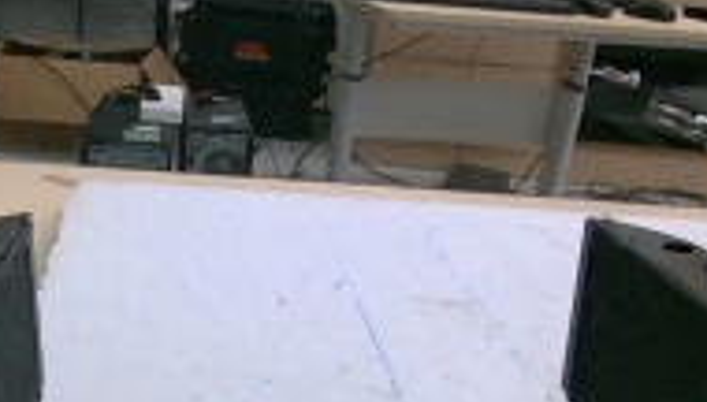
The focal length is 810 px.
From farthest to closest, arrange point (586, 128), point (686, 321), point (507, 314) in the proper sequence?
point (586, 128), point (507, 314), point (686, 321)

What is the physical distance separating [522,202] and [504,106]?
155.2 centimetres

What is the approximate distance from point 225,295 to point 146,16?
283.4 centimetres

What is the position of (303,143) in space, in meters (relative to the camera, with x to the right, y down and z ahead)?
(-0.187, -0.205, 2.906)

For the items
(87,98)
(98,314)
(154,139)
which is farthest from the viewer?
(87,98)

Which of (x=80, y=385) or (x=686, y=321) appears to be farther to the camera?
(x=80, y=385)

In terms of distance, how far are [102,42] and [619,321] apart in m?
2.935

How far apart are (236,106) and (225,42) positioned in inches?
38.66

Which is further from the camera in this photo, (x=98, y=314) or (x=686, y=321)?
(x=98, y=314)

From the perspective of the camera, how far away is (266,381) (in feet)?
0.899

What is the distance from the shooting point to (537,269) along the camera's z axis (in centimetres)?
40.3

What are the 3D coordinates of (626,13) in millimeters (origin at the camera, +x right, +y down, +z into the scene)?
(555, -387, 1788)

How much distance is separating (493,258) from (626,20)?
4.577 ft

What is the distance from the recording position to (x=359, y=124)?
197.0cm

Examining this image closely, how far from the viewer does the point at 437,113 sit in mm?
2013

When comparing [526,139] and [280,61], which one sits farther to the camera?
[280,61]

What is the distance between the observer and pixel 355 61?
6.145ft

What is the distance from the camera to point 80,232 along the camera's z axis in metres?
0.369

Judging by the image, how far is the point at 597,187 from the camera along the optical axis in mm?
2856

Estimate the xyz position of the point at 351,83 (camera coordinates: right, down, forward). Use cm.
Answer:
(-1.1, -26.8, 188.9)

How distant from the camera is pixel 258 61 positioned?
283.3 cm

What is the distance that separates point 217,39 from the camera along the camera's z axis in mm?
2816

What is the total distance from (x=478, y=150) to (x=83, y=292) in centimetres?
254.2
